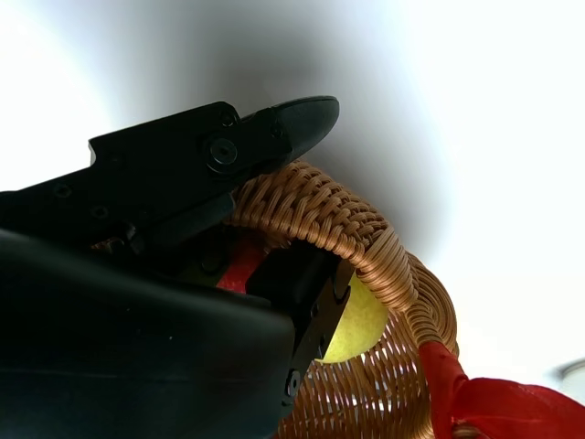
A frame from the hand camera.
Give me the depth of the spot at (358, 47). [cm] 15.6 cm
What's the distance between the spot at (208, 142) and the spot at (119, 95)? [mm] 123 mm
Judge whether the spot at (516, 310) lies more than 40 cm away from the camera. nope
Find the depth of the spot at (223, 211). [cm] 8.5 cm
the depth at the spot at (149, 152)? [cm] 7.5 cm
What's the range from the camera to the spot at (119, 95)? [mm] 175 mm
